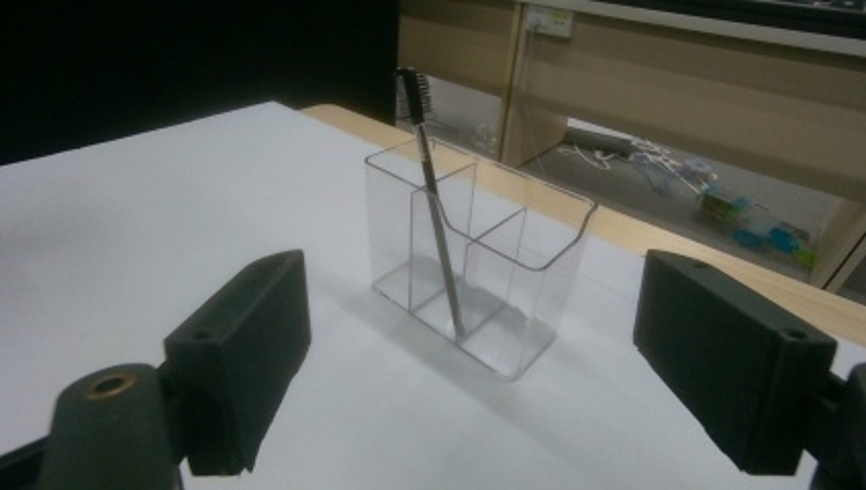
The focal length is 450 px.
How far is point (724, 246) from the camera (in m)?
1.61
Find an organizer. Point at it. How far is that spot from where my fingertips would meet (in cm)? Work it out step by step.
Where the fingertips would meet: at (467, 271), depth ≈ 11.2 cm
Organizer: at (515, 219), depth ≈ 27.1 cm
Forward = object depth - fingertip depth = 27.1 - 11.2 = 15.9 cm
Right of the fingertips ≈ 4.2 cm
Down from the fingertips ≈ -2.2 cm
Straight-line distance = √(forward² + right² + down²) = √(15.9² + 4.2² + (-2.2)²) = 16.6 cm
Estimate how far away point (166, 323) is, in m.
0.29
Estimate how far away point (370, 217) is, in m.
0.29
